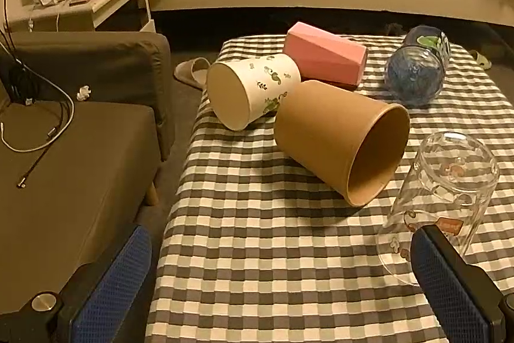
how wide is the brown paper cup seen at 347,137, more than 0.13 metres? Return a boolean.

false

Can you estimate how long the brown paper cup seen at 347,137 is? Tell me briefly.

0.118 metres.

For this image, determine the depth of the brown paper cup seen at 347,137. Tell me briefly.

About 0.256 metres.

